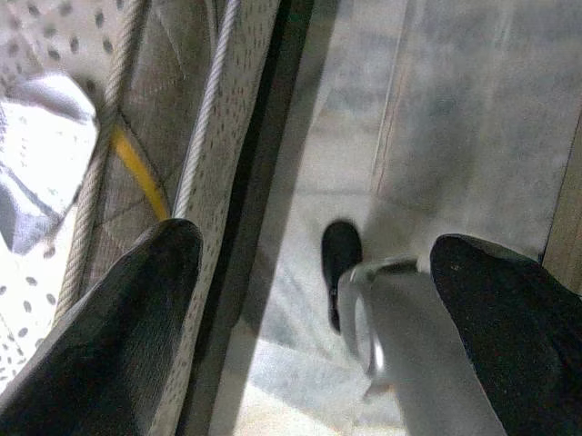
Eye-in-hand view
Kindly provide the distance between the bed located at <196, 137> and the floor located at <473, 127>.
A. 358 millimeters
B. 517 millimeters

B

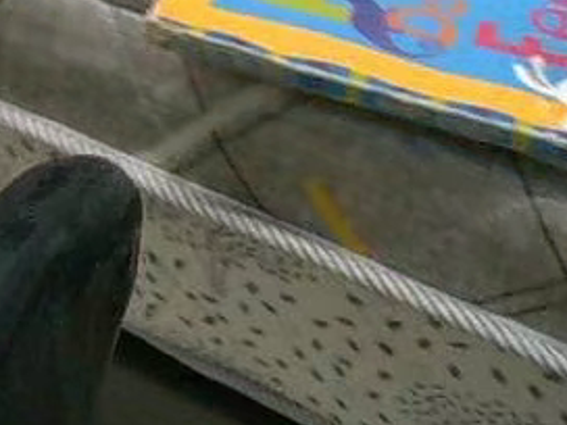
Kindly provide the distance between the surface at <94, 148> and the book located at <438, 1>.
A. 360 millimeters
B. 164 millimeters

B

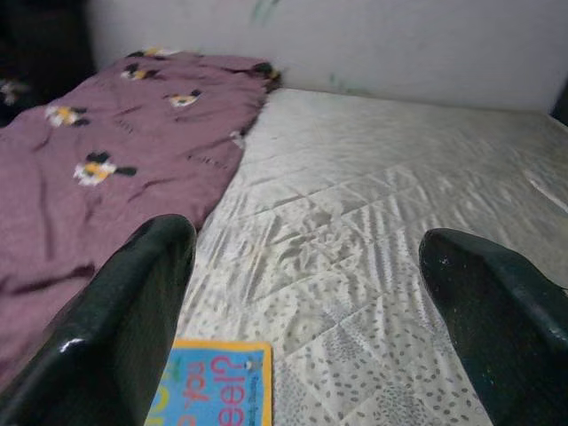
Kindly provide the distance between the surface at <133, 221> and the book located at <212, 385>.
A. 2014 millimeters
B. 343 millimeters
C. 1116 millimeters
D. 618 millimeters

B

